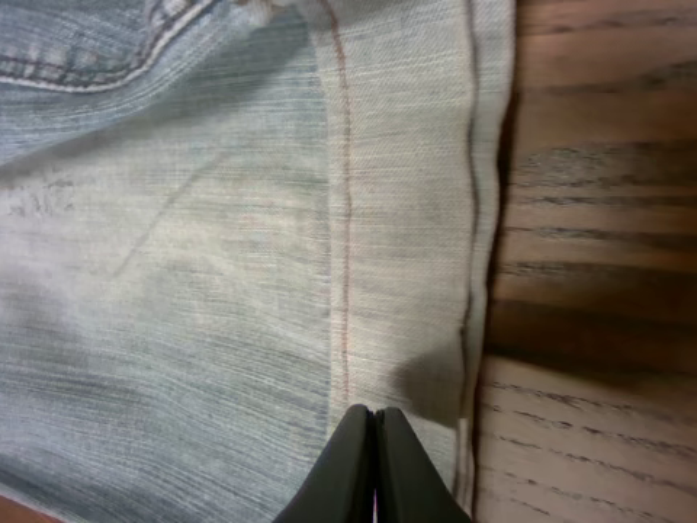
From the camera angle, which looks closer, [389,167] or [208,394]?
[389,167]

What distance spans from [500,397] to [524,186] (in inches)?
1.90

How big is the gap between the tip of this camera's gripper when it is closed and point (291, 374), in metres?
0.044

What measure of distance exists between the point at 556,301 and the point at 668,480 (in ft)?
0.140

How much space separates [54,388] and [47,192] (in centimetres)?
8.0

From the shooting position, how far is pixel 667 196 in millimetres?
82

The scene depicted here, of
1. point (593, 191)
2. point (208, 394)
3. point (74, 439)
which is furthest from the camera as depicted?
point (74, 439)

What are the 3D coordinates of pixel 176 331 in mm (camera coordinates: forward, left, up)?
(157, 56, -23)

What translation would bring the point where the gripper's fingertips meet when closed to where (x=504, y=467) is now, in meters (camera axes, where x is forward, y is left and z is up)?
(0.015, -0.032, -0.015)

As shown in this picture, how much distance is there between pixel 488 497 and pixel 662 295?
0.211ft

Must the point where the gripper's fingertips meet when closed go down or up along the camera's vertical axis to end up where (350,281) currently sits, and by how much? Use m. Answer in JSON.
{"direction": "up", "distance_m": 0.030}

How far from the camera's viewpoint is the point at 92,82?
0.142 meters

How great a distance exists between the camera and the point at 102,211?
16.4 cm

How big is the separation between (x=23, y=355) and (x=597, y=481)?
0.708 ft

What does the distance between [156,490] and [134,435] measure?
21 millimetres

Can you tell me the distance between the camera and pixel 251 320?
0.138 m

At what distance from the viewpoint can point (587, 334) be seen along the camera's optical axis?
94 millimetres

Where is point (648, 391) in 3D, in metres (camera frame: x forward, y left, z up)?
(0.091, -0.060, -0.026)

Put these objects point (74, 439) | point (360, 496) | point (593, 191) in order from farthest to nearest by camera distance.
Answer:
point (74, 439) → point (593, 191) → point (360, 496)

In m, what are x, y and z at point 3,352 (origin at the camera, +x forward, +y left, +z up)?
(0.208, 0.147, -0.039)

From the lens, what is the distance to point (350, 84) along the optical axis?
10.6 centimetres

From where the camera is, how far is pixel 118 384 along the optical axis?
0.584ft

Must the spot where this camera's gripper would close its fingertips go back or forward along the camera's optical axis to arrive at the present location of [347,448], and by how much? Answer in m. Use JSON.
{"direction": "back", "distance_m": 0.022}

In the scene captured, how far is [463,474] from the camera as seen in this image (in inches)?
4.45

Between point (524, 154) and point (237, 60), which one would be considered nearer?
point (524, 154)

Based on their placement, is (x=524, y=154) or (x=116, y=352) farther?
(x=116, y=352)

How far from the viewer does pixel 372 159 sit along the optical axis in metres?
0.107
